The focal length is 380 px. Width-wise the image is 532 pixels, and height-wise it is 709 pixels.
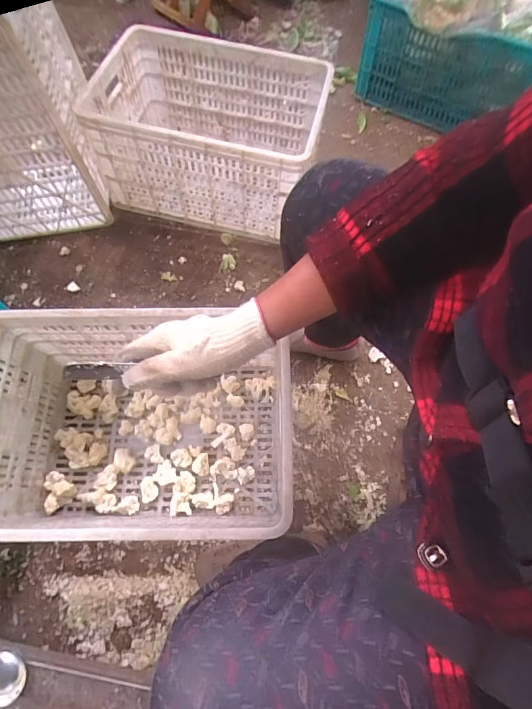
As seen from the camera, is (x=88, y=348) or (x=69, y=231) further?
(x=69, y=231)

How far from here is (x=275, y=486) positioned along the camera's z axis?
0.78 m

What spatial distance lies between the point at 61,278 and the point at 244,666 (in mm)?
984

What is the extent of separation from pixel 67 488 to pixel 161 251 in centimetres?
61.5

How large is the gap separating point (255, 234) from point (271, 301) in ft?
2.28

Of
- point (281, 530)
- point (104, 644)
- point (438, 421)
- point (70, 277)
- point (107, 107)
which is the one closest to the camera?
point (438, 421)

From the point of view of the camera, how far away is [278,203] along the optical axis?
96.1 cm

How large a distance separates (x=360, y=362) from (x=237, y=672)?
0.67 meters

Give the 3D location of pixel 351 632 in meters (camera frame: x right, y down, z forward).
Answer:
(0.070, 0.228, 0.313)

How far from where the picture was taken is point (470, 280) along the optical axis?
360mm

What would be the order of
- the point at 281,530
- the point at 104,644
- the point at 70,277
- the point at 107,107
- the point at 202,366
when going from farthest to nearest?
the point at 70,277
the point at 107,107
the point at 104,644
the point at 281,530
the point at 202,366

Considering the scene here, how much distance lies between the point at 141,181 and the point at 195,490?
0.76 m

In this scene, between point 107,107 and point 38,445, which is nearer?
point 38,445

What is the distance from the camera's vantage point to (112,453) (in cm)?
79.7

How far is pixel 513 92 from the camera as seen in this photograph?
3.088 ft

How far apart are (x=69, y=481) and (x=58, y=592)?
0.20m

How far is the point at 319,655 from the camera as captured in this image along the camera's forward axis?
301 mm

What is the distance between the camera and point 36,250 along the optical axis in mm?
1031

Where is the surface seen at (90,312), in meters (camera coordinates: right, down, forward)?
(-0.292, -0.069, 0.636)

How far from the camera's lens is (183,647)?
1.038 feet

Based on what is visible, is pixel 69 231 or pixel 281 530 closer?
pixel 281 530

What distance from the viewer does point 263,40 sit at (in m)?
1.47

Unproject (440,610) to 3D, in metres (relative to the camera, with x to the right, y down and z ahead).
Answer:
(0.139, 0.204, 0.304)
